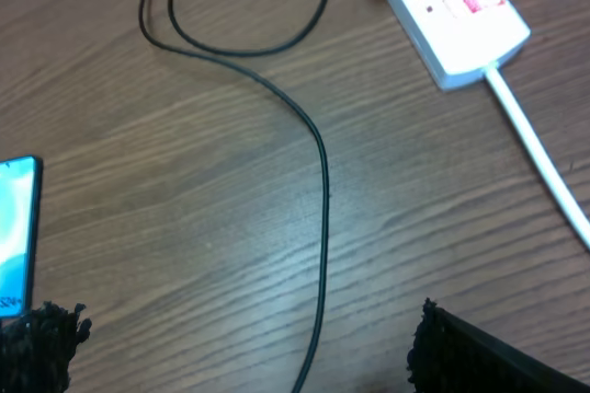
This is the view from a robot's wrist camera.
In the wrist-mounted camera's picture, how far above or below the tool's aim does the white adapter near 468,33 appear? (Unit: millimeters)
Offset is 71mm up.
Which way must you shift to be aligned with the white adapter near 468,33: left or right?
The white adapter near 468,33? right.
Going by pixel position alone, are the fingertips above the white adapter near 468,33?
No.
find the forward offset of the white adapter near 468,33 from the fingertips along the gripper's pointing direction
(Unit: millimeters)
208mm more.
